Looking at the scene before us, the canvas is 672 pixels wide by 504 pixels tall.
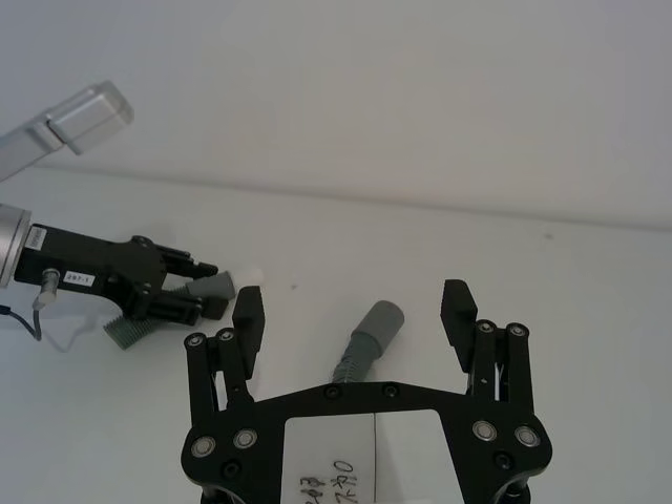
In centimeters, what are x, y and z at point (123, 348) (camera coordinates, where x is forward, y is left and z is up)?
(32.3, 16.9, -7.6)

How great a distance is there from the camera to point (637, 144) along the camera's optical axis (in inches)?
15.04

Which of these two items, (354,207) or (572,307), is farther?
(354,207)

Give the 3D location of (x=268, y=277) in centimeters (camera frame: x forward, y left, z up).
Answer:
(39.3, 6.6, -2.5)

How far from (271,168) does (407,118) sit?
0.544 ft

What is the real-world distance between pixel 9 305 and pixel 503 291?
0.441 meters

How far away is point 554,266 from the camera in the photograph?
1.364 ft

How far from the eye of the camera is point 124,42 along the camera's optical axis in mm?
420

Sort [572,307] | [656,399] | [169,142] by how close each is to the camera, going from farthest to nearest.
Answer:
[169,142] → [572,307] → [656,399]

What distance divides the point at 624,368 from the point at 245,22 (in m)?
0.441

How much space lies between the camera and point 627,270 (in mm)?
413

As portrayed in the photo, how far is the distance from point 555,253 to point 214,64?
1.320 feet

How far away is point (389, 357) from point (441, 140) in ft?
0.745

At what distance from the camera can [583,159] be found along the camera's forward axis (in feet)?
1.314

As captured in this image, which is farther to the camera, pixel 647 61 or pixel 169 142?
pixel 169 142

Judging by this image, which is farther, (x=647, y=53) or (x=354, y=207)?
(x=354, y=207)

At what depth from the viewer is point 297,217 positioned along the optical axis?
0.471 metres

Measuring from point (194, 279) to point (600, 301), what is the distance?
368mm

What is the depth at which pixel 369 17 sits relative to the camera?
360 mm

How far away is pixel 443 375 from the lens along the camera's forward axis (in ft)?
1.023

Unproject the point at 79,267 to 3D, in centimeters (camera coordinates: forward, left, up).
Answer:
(26.8, 16.9, -1.0)

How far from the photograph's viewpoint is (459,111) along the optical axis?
1.298 ft

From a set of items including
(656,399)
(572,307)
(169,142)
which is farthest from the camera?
(169,142)
